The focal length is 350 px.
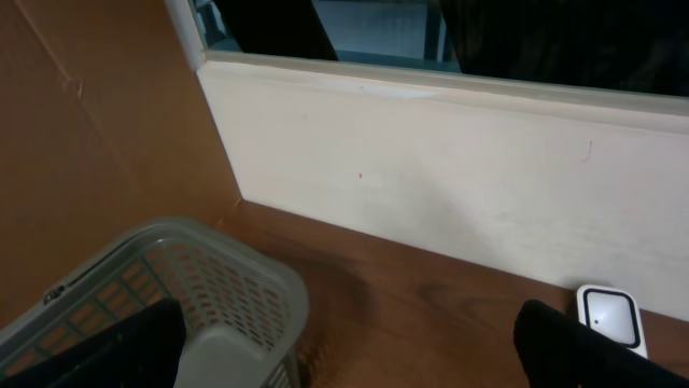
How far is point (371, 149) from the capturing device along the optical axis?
651 mm

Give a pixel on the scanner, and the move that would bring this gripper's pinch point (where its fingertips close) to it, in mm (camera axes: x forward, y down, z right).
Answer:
[610,317], offset (457, 162, 422)

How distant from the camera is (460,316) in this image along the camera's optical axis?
2.158 ft

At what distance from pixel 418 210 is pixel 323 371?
13.61 inches

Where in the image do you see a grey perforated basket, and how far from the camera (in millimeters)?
[215,280], 535 millimeters

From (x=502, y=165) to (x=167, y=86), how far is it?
0.613 m

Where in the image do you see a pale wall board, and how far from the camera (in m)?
[452,183], 0.629 m

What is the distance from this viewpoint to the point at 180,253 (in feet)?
1.704

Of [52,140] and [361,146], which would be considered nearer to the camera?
[52,140]

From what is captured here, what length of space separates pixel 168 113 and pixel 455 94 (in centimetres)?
52.5

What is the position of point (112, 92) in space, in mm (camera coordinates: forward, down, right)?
(559, -165, -379)

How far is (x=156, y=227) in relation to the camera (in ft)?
1.597

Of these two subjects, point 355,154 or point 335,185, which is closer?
point 355,154

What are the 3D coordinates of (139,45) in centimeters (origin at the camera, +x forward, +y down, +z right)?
(58.0, -24.9, -34.9)

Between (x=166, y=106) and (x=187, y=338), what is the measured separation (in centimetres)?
42.9

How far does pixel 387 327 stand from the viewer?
651 mm

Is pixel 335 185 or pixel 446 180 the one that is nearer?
pixel 446 180

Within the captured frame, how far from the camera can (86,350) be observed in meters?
0.066

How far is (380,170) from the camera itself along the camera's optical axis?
67.7cm

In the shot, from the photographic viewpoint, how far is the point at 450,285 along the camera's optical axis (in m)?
0.709
